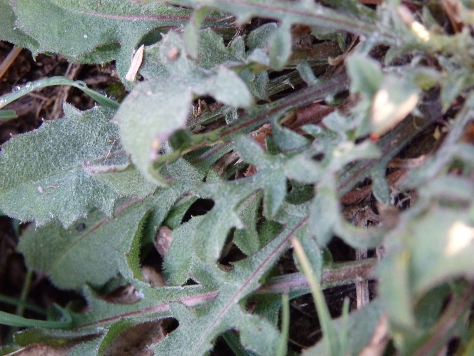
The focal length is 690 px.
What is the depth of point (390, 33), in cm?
12.5
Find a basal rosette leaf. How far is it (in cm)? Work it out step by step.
Pixel: (97, 241)
Edge pixels: (29, 267), (190, 187)
Apparent span = sqrt((190 - 29)**2 + (267 - 187)**2) = 180 px
Actual span ~ 4.5 cm
Distance = focal length * actual span / apparent span = 690 * 4.5 / 180 = 17.2 cm
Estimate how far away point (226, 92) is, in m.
0.122
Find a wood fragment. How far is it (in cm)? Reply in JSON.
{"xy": [135, 64], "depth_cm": 15.3}
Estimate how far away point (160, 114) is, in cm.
12.4
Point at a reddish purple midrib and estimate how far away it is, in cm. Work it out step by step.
Pixel: (145, 17)
Edge pixels: (77, 11), (221, 20)
Apparent span = sqrt((221 - 77)**2 + (20 - 11)**2) = 144 px
Actual span ~ 3.3 cm
Distance = focal length * actual span / apparent span = 690 * 3.3 / 144 = 15.8 cm
